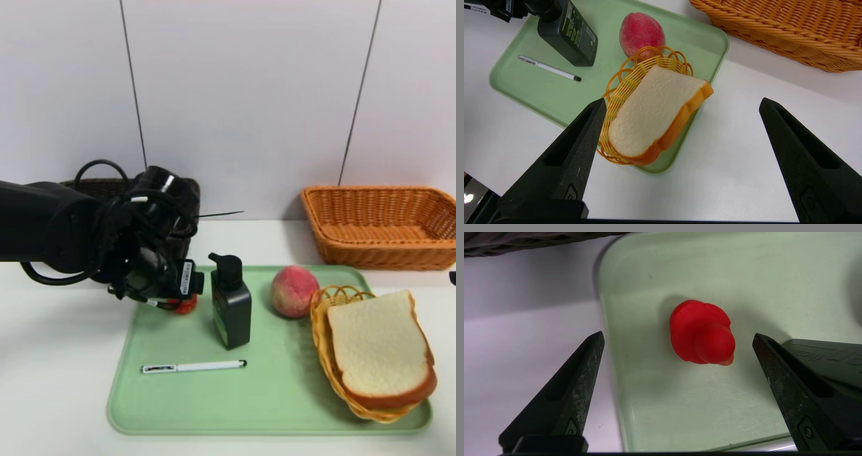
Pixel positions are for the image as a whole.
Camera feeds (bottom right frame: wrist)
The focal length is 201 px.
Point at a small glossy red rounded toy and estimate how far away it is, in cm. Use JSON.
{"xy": [701, 332], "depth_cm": 13.4}
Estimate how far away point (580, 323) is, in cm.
16.6
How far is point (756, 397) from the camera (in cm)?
17.1
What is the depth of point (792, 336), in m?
0.167
